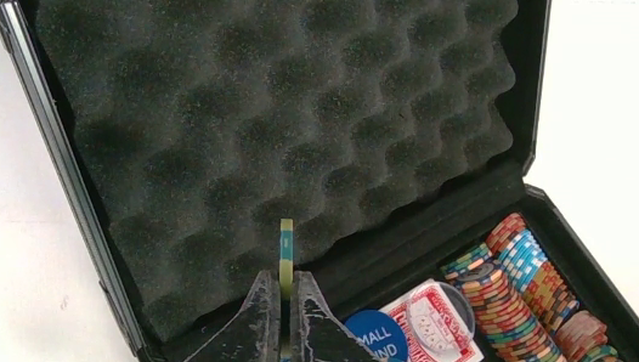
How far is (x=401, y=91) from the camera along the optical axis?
0.318 m

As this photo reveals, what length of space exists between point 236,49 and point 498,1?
19.1 cm

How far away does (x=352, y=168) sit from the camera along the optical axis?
0.316m

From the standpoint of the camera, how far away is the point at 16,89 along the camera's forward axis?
0.364 meters

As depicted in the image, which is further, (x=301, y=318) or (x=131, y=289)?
(x=131, y=289)

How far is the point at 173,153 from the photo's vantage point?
0.239m

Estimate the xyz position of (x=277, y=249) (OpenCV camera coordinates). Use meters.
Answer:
(-0.024, 0.039, 0.296)

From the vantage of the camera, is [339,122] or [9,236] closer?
[339,122]

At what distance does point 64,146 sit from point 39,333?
0.155 metres

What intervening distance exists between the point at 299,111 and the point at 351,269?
109 millimetres

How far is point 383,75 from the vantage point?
30.5cm

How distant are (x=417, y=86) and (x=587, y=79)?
343 millimetres

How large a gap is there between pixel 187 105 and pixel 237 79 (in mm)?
27

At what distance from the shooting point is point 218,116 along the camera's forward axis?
0.246m

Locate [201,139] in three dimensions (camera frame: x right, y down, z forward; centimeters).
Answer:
(-5.6, -1.9, 24.5)

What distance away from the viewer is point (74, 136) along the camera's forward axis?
211 mm

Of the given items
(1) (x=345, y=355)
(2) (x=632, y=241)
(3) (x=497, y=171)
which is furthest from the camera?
(2) (x=632, y=241)

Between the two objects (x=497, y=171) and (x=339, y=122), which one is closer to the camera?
(x=339, y=122)

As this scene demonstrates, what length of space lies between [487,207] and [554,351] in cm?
10.9

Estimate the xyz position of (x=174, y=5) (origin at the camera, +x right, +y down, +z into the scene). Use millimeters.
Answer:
(-59, -71, 215)

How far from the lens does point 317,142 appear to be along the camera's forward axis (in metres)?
0.290

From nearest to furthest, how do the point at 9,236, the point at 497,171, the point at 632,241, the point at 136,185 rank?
the point at 136,185
the point at 9,236
the point at 497,171
the point at 632,241

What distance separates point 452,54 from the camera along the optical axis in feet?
1.104
